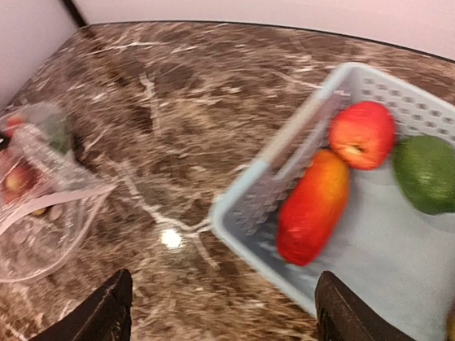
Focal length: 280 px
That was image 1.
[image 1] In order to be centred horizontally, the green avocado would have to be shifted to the left.
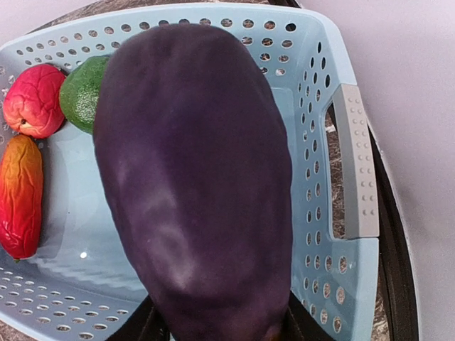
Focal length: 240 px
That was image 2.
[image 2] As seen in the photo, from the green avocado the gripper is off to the right.
